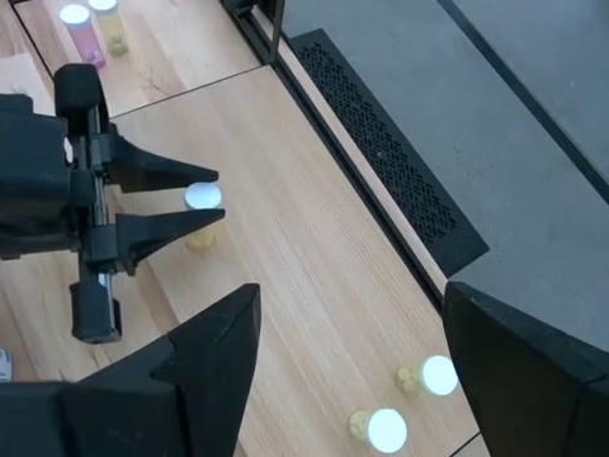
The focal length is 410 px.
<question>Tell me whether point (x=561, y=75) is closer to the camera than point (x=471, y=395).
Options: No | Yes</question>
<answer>No</answer>
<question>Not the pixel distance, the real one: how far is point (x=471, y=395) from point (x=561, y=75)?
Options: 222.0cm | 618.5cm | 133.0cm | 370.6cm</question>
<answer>222.0cm</answer>
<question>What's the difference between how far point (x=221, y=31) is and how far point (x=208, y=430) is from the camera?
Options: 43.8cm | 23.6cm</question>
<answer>43.8cm</answer>
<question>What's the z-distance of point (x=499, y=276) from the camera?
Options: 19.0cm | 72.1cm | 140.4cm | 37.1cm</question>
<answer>140.4cm</answer>
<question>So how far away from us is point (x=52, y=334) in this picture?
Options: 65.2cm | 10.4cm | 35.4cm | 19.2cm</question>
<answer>35.4cm</answer>
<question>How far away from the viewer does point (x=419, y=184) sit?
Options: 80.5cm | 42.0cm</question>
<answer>80.5cm</answer>
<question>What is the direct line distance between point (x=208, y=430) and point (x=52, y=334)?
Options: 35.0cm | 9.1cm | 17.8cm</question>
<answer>35.0cm</answer>
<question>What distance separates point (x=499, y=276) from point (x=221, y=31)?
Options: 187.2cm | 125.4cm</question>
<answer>125.4cm</answer>
